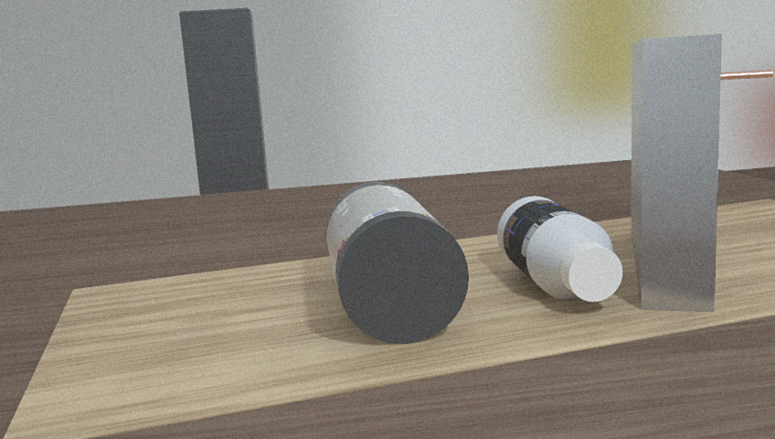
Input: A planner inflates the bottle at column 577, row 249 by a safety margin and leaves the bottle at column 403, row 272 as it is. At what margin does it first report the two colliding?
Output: 0.047 metres.
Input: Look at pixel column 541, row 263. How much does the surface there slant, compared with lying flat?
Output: 88°.
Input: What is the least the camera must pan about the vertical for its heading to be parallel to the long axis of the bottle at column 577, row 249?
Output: 6°.
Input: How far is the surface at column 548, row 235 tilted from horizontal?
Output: 49°.
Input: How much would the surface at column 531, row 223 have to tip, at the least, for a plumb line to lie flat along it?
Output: 47°.
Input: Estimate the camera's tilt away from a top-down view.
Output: 79°.
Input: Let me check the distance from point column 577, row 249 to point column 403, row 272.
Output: 0.099 metres.
